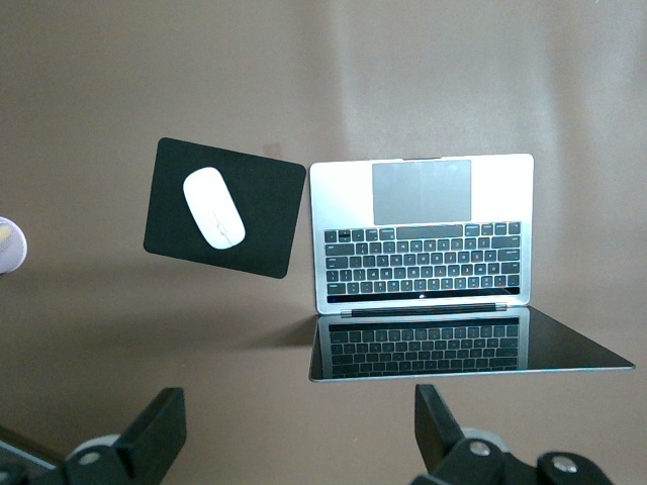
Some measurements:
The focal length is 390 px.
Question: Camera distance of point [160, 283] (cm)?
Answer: approx. 55.8 centimeters

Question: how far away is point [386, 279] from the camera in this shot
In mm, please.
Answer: approx. 549 millimeters

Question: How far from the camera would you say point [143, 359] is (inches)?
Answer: approx. 22.6 inches

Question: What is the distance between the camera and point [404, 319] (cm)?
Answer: approx. 52.3 centimeters

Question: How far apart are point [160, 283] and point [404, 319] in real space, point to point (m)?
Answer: approx. 0.347 meters

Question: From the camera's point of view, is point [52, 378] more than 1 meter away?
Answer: nope

